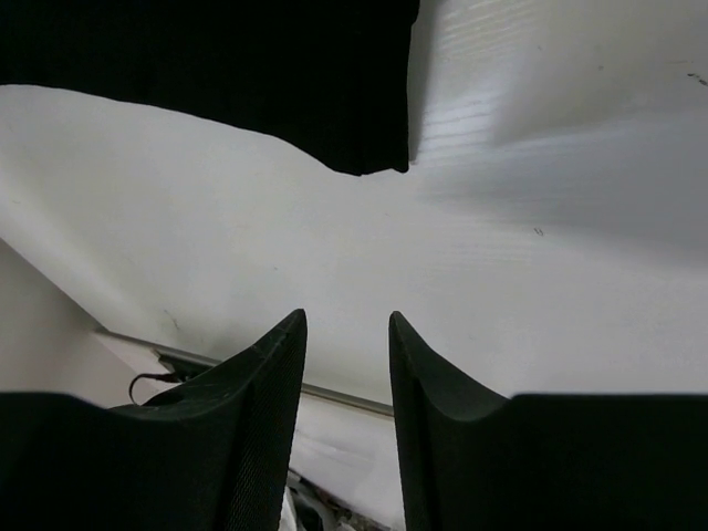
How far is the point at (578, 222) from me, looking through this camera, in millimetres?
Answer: 161 millimetres
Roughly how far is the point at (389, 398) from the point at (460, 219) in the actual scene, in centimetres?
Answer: 22.4 centimetres
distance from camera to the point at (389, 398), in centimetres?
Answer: 36.5 centimetres
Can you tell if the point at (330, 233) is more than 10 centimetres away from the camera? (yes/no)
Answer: yes
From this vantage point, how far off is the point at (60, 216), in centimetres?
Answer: 40.5 centimetres
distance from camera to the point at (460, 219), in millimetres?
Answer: 186 millimetres
